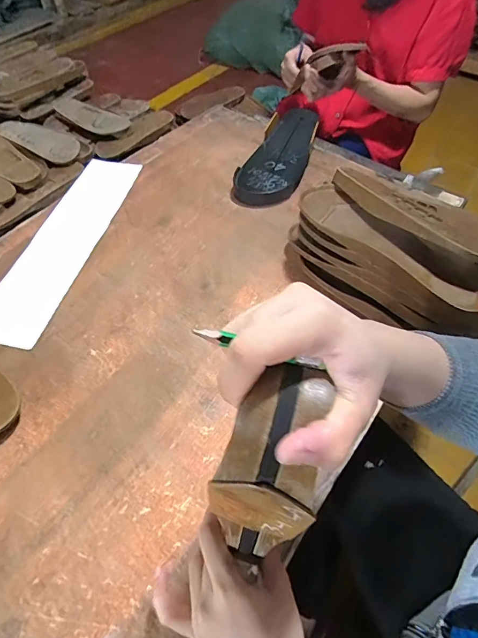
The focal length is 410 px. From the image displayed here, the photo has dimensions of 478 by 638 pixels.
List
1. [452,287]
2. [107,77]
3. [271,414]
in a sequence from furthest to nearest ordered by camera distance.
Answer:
[107,77] > [452,287] > [271,414]

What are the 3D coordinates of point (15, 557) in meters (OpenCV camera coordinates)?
(-0.214, 0.227, 0.407)

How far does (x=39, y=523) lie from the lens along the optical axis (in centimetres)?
42.2

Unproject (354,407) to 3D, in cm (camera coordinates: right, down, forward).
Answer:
(5.6, 4.2, 20.1)

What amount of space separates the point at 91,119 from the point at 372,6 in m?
0.74

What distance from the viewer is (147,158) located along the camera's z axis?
2.510ft

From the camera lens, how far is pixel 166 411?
48.7 cm

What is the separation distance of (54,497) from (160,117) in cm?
105.4

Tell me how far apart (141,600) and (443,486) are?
0.45m

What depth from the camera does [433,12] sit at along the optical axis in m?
0.85

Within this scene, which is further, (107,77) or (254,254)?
(107,77)

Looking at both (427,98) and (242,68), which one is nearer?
(427,98)

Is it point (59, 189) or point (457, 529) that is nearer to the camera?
point (457, 529)

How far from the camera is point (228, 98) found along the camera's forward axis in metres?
1.39

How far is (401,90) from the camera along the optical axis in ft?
3.07

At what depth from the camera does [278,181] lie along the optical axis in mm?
701

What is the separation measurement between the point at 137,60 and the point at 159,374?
2.25m

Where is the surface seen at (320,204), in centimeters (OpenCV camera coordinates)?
(10.8, -15.3, 54.3)

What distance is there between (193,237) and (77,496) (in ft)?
1.28

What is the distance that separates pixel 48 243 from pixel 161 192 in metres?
0.20

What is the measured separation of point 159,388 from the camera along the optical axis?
0.50 metres

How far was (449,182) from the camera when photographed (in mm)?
1723

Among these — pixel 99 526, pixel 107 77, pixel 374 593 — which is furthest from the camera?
pixel 107 77
